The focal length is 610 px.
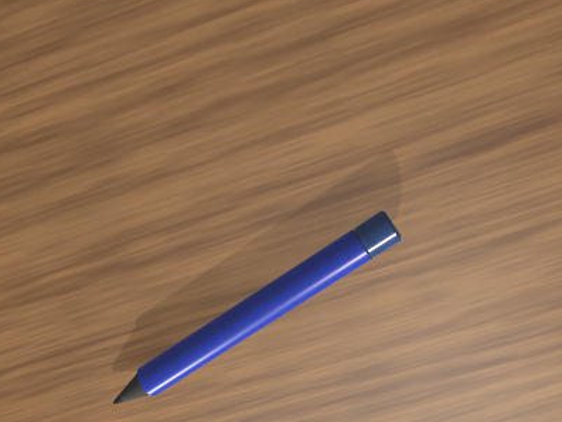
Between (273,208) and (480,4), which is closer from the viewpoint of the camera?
(480,4)

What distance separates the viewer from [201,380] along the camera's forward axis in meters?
0.271

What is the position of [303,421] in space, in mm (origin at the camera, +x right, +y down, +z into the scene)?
(11, 98, 279)

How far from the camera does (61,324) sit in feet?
0.855

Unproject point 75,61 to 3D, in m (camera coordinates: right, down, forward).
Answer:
(-0.076, -0.055, 0.226)

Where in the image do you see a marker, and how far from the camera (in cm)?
(264, 306), 24.4 cm

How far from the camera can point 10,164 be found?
238mm

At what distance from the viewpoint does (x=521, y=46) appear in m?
0.227

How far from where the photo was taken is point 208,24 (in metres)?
0.223

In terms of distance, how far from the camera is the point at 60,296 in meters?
0.256

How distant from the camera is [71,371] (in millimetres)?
268

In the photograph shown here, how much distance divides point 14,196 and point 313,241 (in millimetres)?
121

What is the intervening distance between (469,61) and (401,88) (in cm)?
2.7

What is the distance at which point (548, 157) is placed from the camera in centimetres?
24.1

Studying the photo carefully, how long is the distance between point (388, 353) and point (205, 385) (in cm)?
8.3

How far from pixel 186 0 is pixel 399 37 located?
78 mm
